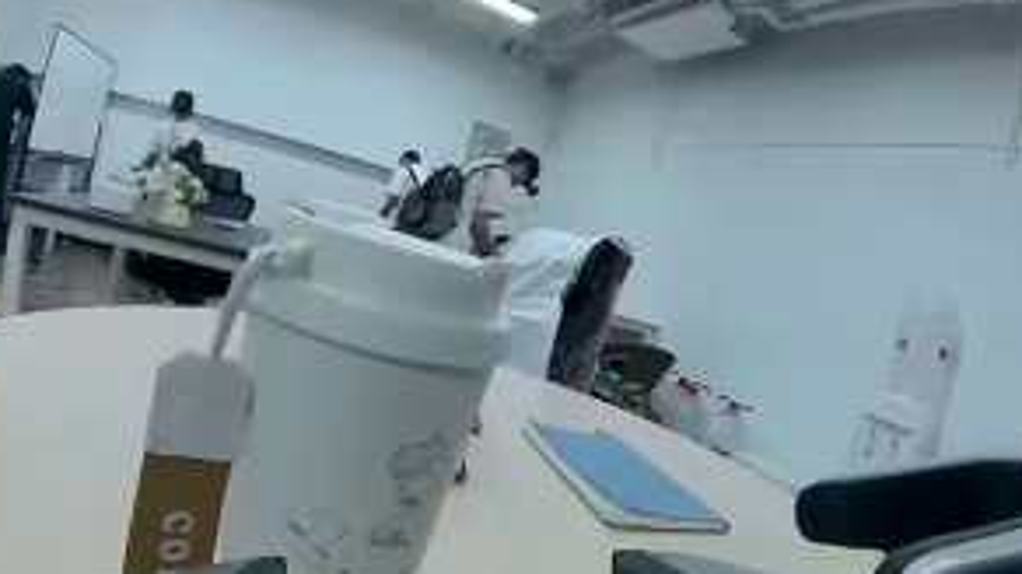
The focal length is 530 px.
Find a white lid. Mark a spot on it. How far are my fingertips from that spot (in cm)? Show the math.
Where the fingertips would meet: pixel (491, 547), depth ≈ 11.0 cm
White lid: pixel (372, 288), depth ≈ 13.0 cm
Forward = object depth - fingertip depth = 13.0 - 11.0 = 2.0 cm
Right of the fingertips ≈ -2.8 cm
Down from the fingertips ≈ -5.7 cm
Distance = √(forward² + right² + down²) = √(2.0² + (-2.8)² + (-5.7)²) = 6.7 cm
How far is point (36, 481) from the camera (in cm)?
27.1
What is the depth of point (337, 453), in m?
0.135
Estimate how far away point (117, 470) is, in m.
0.316
